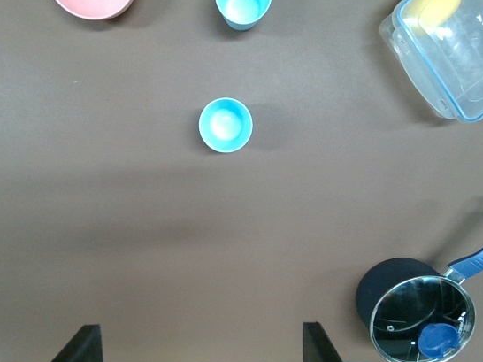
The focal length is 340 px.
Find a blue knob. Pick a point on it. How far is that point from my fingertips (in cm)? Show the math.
Where the fingertips would meet: at (203, 327), depth ~ 16.4 cm
Blue knob: at (436, 339), depth ~ 54.1 cm
Forward = object depth - fingertip depth = 54.1 - 16.4 = 37.7 cm
Right of the fingertips ~ 34.7 cm
Down from the fingertips ~ 15.8 cm
Total distance = sqrt(forward**2 + right**2 + down**2) = sqrt(37.7**2 + 34.7**2 + 15.8**2) = 53.6 cm
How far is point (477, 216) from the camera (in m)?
0.60
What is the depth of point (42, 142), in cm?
58.0
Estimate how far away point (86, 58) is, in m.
0.55
